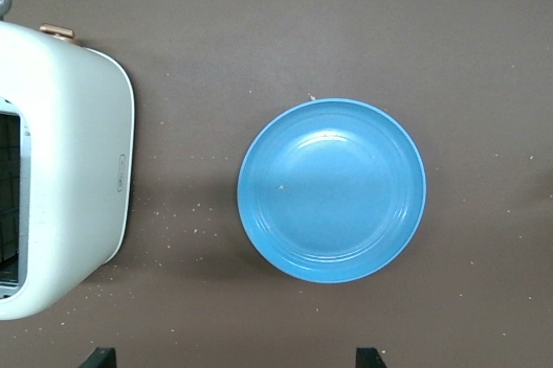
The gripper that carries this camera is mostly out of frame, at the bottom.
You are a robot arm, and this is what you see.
Straight-line range from the fingertips to the toaster near <40, 105>: 22.3cm.
Relative to my fingers, the blue plate near <330, 192> is on my right.
The blue plate near <330, 192> lies ahead of the gripper tips, along the gripper axis, by 28.7cm.
As shown by the wrist cam, the gripper reaches the blue plate near <330, 192> in aim by moving up.
